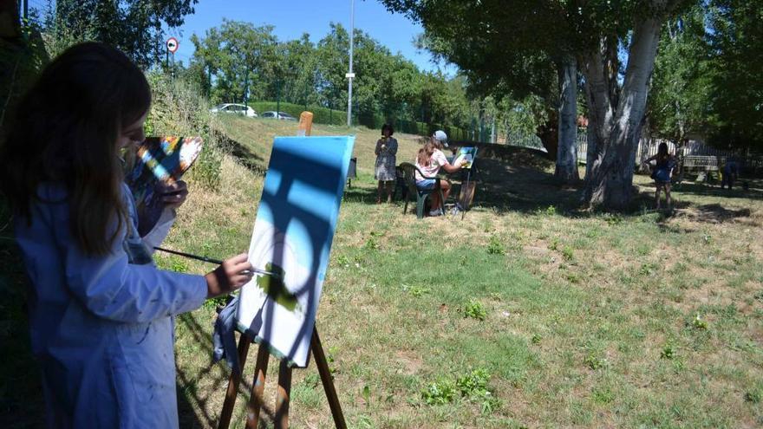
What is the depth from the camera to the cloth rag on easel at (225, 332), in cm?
241.6
